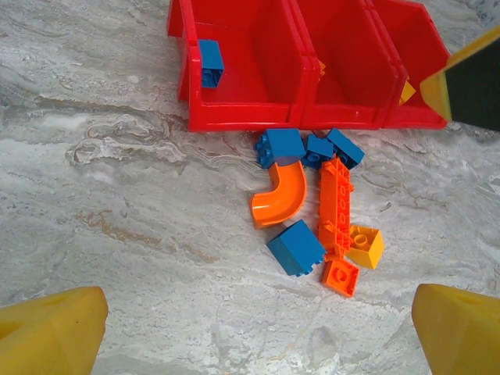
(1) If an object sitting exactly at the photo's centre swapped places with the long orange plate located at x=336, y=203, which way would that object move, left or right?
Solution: right
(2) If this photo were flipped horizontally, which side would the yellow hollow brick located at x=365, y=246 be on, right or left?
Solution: left
